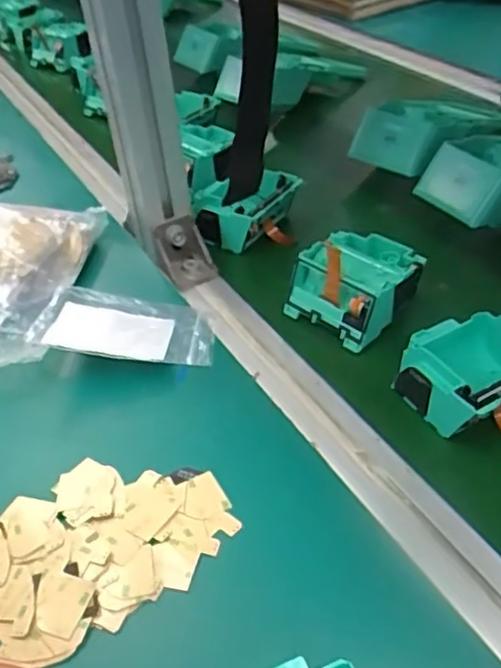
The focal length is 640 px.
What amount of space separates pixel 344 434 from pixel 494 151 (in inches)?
12.97

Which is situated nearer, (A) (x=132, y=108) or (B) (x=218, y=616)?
(B) (x=218, y=616)

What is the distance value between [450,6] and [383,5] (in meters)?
0.10

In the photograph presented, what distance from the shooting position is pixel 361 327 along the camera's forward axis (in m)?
0.43

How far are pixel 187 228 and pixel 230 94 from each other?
1.037 ft

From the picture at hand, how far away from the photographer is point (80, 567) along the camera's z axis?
12.40 inches

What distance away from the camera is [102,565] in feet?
1.03

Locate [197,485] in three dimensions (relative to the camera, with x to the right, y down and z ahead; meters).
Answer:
(-0.030, 0.087, 0.354)

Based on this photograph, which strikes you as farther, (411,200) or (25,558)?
(411,200)

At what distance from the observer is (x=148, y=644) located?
288 mm

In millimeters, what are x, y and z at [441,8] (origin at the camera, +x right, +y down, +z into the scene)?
(288, -483, 1016)

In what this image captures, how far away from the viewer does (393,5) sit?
1029 mm

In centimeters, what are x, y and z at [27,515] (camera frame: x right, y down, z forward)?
(-12.4, 10.1, 34.5)

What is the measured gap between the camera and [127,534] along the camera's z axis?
1.084 feet

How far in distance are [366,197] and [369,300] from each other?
198 mm

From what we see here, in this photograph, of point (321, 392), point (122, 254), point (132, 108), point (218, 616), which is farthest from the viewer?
point (122, 254)

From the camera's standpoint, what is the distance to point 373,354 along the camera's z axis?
437 millimetres

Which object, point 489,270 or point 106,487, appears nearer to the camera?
point 106,487

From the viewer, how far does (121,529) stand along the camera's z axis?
0.33 m

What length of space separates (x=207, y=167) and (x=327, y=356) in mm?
252

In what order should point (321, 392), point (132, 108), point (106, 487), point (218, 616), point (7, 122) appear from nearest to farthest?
point (218, 616) → point (106, 487) → point (321, 392) → point (132, 108) → point (7, 122)

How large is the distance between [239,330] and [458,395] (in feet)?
0.56

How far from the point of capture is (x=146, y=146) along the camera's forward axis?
482 millimetres
